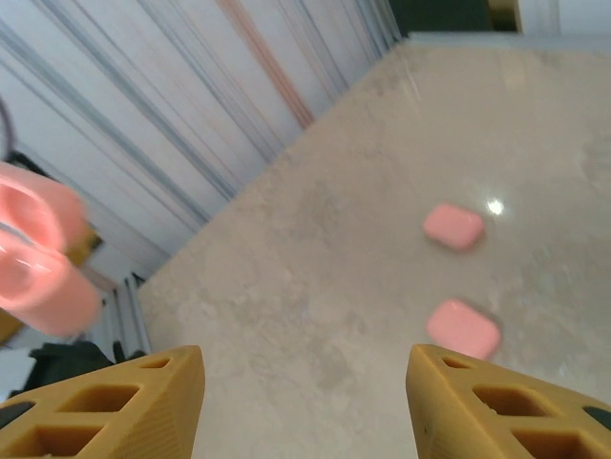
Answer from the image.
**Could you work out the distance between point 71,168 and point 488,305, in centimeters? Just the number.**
65

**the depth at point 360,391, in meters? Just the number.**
0.36

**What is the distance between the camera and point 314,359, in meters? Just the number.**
0.41

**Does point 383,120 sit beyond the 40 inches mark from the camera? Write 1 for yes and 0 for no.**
0

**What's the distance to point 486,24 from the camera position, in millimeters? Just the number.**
685

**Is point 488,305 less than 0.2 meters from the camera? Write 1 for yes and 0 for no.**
0

